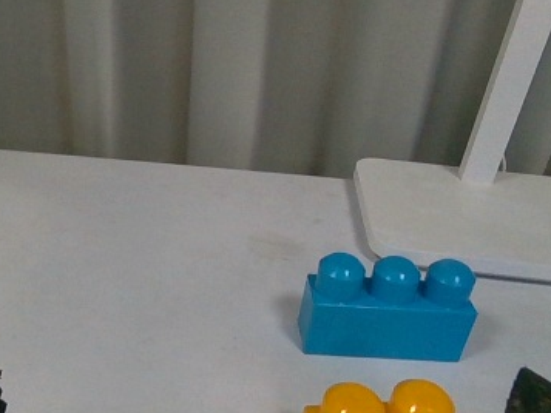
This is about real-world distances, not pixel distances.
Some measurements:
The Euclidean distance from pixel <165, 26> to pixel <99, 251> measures 26 centimetres.
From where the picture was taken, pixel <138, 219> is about 50 centimetres away.
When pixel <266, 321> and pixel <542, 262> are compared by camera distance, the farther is pixel <542, 262>.
